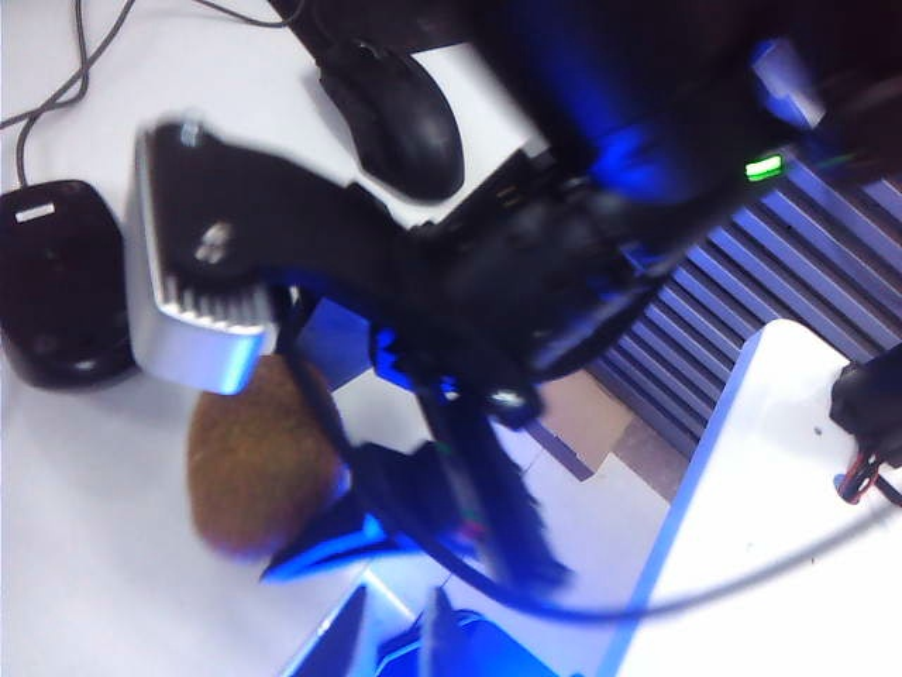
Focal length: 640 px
(1) Is the black mouse seen at column 399, row 116 leftwards compared to the claw? Reply YES or NO.
Solution: YES
(2) How far is the black mouse seen at column 399, row 116 in front of your fingers, counting only the gripper's forward direction? Use a full sentence.
Solution: Depth-wise, along the approach, the black mouse seen at column 399, row 116 lies in front of the fingers by 31.1 cm.
